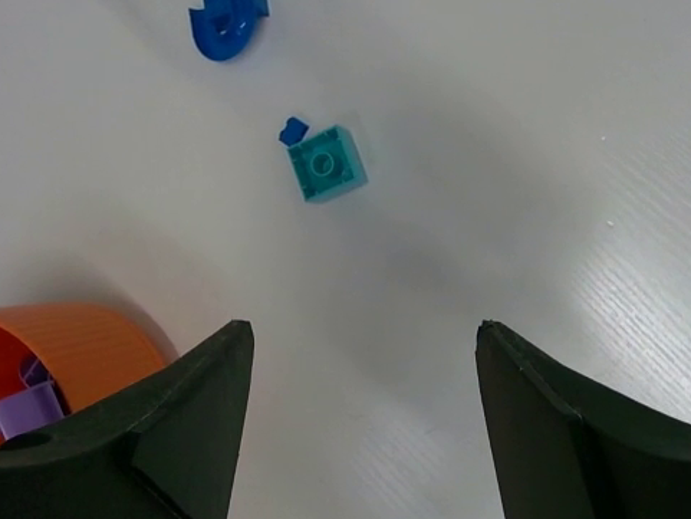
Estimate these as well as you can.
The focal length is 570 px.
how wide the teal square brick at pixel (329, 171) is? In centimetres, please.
3.6
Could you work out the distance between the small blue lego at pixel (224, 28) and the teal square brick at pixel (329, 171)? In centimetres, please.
11.4
